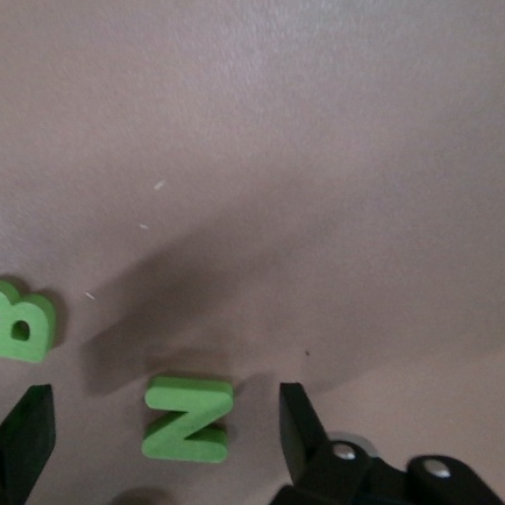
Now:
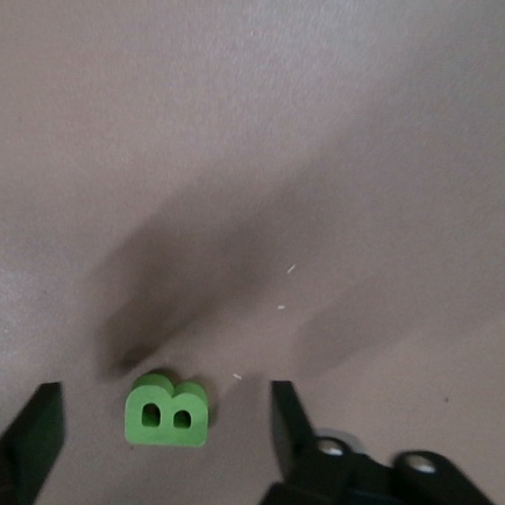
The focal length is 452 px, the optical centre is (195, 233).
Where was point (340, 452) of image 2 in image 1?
on the gripper
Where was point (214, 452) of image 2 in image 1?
[58, 374]
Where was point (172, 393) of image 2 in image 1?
[14, 301]
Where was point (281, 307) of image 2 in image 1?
[143, 226]
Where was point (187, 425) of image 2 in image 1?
[27, 338]
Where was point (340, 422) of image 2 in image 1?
[194, 362]
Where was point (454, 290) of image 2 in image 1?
[330, 236]
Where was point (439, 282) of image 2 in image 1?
[315, 224]
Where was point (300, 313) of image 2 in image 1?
[164, 236]
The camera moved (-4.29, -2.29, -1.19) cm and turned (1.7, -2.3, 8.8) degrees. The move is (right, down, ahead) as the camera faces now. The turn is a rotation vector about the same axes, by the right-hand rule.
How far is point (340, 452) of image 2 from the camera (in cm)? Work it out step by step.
Match in image 1: it moves with the camera, so can't triangulate
Depth ≈ 10.6 cm
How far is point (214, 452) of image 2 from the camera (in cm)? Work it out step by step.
Match in image 1: (58, 374)
Lens distortion: small
Without the rotation = (58, 374) rotated by (-1.7, 2.3, -8.8) degrees = (100, 405)
Parallax in x = 100 - 214 = -114 px
Pixels from centre = 100 - 195 = -95 px
Depth = (focal length · move right - pixels from centre · move ahead) / parallax = (452 · (-4.29) - (-95) · (-1.19)) / (-114) = (-1939.08 - 113.05) / (-114) = -2052.13 / (-114) = 18.0 cm
